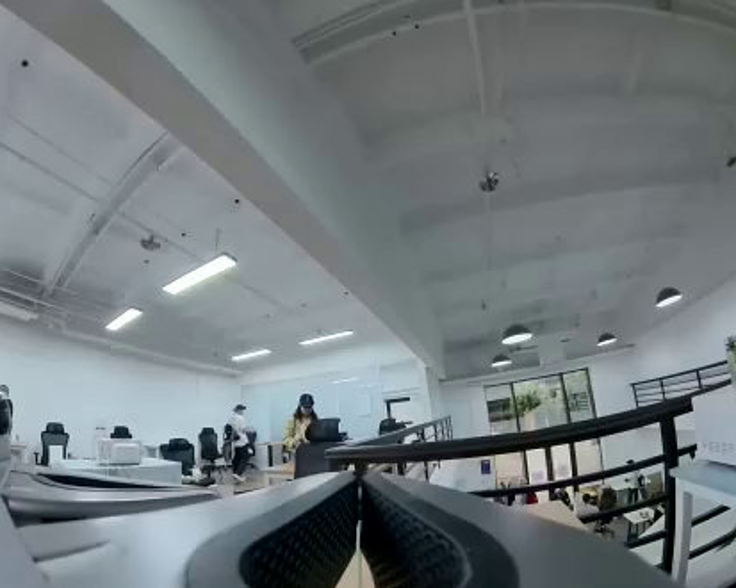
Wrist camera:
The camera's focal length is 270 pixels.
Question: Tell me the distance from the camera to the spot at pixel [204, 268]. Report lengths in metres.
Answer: 2.78m.

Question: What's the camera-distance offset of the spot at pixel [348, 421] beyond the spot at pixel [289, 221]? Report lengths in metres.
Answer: 4.06m.

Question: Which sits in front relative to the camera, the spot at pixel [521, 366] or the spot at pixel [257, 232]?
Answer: The spot at pixel [257, 232].

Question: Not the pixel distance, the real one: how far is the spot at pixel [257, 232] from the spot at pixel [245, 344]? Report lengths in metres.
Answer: 4.16m.

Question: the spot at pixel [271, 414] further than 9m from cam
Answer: No.

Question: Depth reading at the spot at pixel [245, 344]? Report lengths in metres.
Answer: 6.77m.

